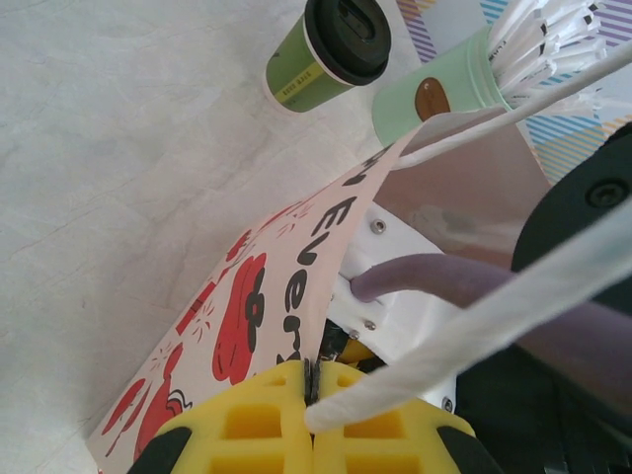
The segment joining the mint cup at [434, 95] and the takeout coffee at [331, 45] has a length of 16.5 cm.
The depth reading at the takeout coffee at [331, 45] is 31.0 cm.
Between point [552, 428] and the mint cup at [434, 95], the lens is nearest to point [552, 428].
